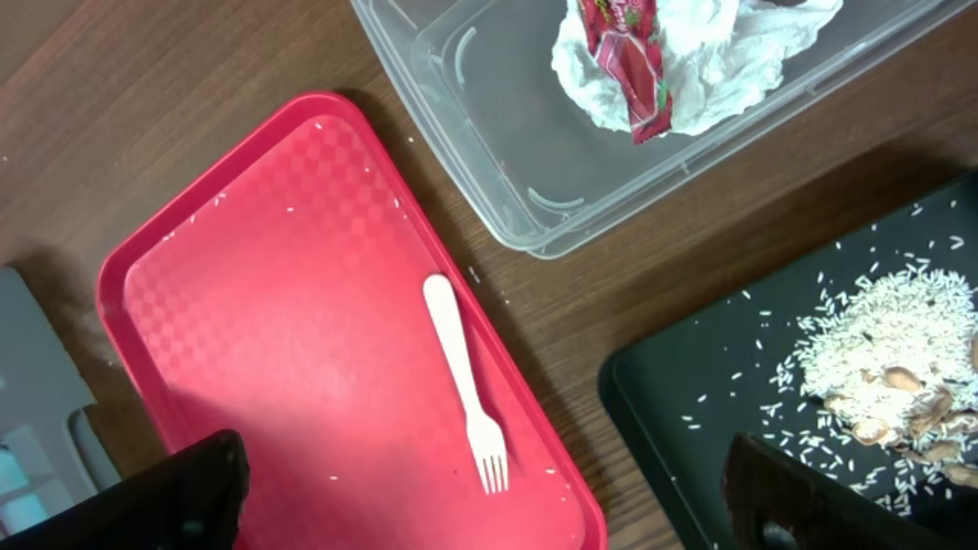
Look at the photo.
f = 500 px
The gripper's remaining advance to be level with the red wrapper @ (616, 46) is 0.255 metres.
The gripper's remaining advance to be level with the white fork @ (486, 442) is 0.203 metres.
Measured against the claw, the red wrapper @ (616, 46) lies right.
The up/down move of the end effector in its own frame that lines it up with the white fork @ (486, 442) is 0.188 metres down.
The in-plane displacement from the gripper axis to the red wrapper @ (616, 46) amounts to 0.077 metres right and 0.072 metres up.
